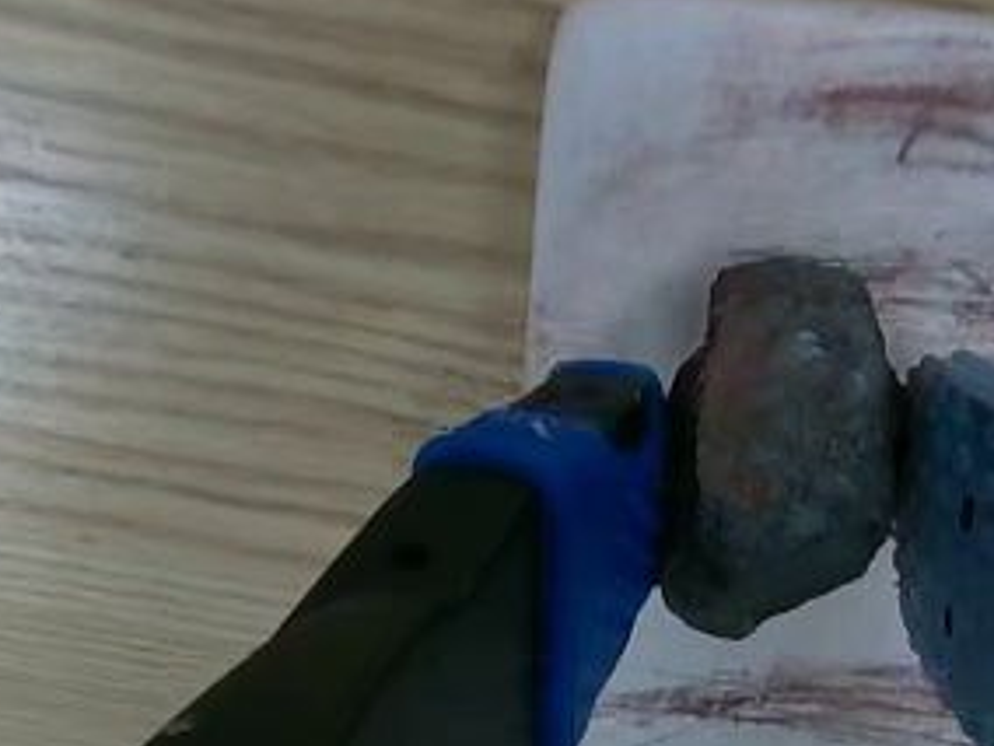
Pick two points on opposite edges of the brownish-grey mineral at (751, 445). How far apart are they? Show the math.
Physical size ≈ 2.1 cm
Edge pixels: (670, 441), (897, 454)
Apparent size = √((897 − 670)² + (454 − 441)²) = 227 px
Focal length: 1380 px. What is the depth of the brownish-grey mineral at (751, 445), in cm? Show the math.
Distance = focal length × physical size ÷ apparent size = 1380 × 2.1 ÷ 227 = 12.8 cm
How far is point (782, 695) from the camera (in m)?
0.137
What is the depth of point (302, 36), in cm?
12.5
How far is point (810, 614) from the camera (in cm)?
13.2
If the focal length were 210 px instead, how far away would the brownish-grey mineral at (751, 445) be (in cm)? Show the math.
Distance = focal length × physical size ÷ apparent size = 210 × 2.1 ÷ 227 = 1.9 cm
